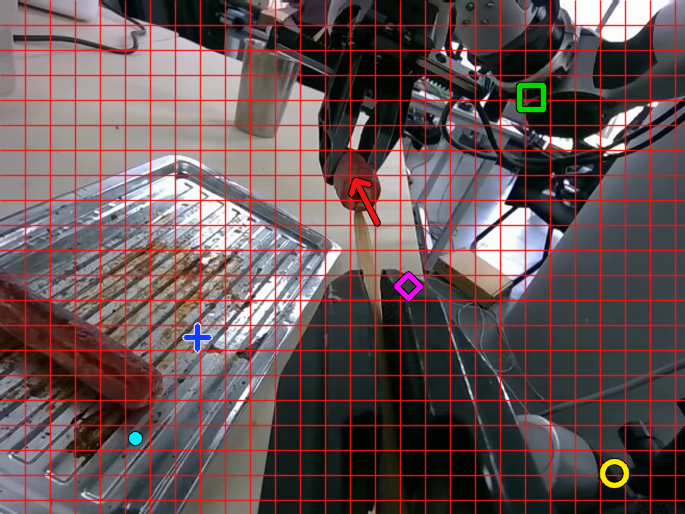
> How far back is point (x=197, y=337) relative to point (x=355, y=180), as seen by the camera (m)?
0.034
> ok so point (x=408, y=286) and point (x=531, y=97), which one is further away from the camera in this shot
point (x=531, y=97)
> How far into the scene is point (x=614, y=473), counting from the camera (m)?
0.353
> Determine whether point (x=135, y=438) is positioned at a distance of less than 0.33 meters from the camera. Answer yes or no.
yes
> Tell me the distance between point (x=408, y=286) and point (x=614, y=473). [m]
0.395
